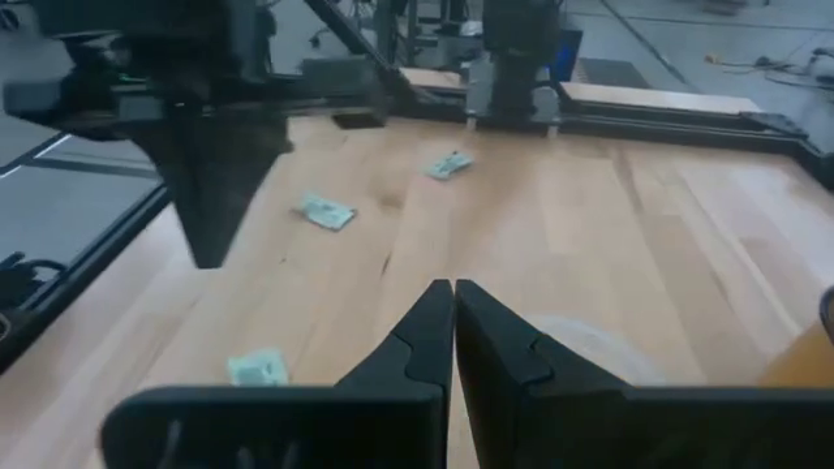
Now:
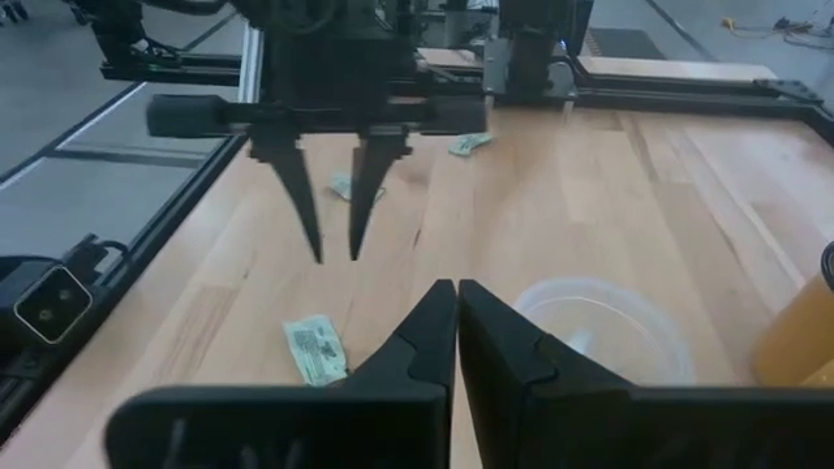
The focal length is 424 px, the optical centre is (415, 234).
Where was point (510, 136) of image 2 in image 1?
[491, 160]
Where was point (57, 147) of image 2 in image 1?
[36, 156]
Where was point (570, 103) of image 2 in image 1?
[554, 128]
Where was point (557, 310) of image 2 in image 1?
hidden
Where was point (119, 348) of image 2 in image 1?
[35, 384]
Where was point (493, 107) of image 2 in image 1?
[474, 130]
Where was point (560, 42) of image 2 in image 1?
[545, 67]
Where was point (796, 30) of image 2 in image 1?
[776, 69]
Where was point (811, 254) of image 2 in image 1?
[805, 298]
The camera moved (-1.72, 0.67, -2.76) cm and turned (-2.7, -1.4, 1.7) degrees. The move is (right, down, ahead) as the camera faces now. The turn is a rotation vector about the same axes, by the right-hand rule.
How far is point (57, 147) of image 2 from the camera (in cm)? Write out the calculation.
Same point in image 1: (36, 156)
Lens distortion: small
With the camera's turn undone = (36, 156) rotated by (2.7, 1.4, -1.7) degrees = (49, 148)
Parallax in x = 49 − 57 = -8 px, too small to triangulate
Depth ≈ 209.2 cm
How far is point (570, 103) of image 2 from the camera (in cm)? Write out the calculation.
Same point in image 1: (554, 128)
Lens distortion: small
With the camera's turn undone = (554, 128) rotated by (2.7, 1.4, -1.7) degrees = (564, 101)
Parallax in x = 564 − 570 = -6 px, too small to triangulate
Depth ≈ 56.7 cm
